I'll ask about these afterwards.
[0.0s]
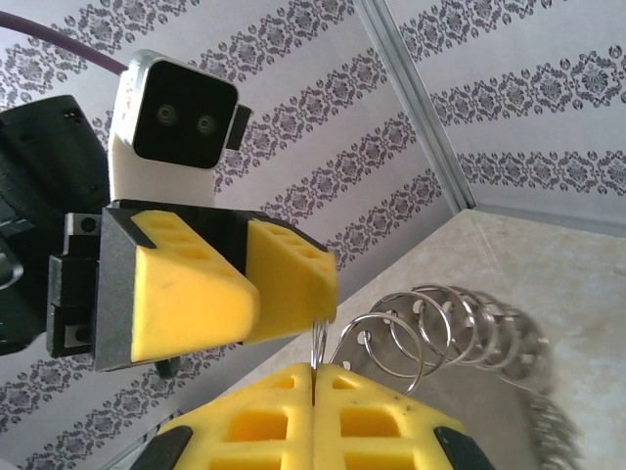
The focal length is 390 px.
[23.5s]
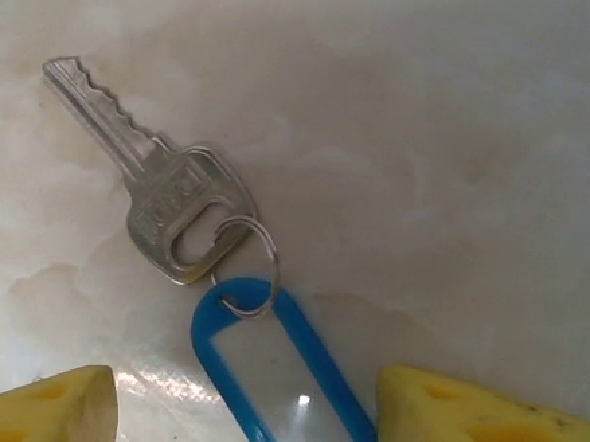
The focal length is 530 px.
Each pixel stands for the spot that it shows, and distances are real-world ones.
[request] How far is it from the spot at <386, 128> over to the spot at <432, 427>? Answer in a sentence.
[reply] The spot at <386, 128> and the spot at <432, 427> sit about 4.5cm from each other.
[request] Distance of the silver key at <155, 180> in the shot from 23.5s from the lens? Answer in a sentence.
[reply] The depth at the silver key at <155, 180> in the shot from 23.5s is 10.0cm.
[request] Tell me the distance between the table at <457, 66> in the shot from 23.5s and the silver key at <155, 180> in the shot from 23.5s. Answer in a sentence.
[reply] The segment joining the table at <457, 66> in the shot from 23.5s and the silver key at <155, 180> in the shot from 23.5s has a length of 5.7cm.
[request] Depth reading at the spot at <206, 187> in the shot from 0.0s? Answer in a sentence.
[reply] In camera coordinates, the spot at <206, 187> in the shot from 0.0s has a depth of 18.9cm.
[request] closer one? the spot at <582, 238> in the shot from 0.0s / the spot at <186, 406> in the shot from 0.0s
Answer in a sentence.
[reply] Of the spot at <582, 238> in the shot from 0.0s and the spot at <186, 406> in the shot from 0.0s, the shallower in depth is the spot at <582, 238> in the shot from 0.0s.
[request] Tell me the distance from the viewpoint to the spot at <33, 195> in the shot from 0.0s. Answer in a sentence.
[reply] As far as I can tell, the spot at <33, 195> in the shot from 0.0s is 19.7cm from the camera.
